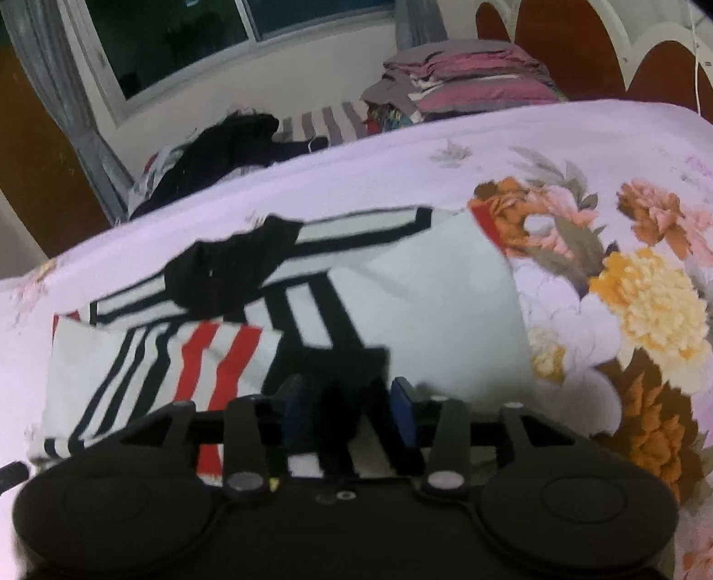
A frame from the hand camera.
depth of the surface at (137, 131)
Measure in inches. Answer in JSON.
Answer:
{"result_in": 58.6}
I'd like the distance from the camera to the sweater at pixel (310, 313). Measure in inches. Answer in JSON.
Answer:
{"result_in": 9.7}
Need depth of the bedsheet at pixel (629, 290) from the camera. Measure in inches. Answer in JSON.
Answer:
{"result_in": 7.8}
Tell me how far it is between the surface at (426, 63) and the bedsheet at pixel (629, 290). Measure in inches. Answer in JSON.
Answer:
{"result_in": 35.1}
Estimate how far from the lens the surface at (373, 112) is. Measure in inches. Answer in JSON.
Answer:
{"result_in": 48.5}
